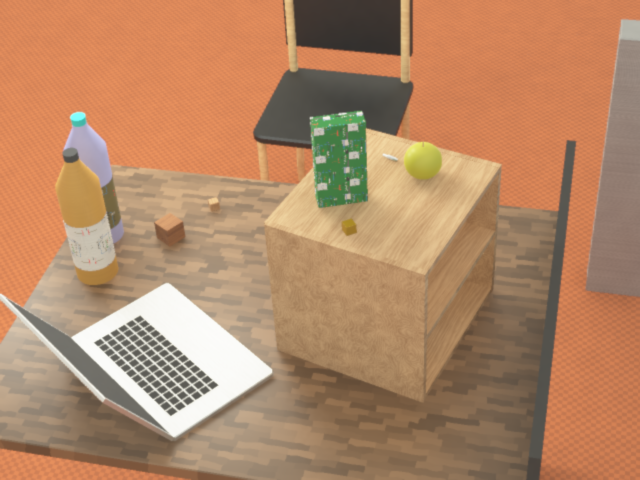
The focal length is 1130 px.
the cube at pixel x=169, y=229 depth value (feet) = 8
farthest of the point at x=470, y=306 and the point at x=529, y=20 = point at x=529, y=20
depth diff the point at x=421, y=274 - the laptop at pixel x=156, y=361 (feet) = -1
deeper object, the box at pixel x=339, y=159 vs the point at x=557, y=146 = point at x=557, y=146
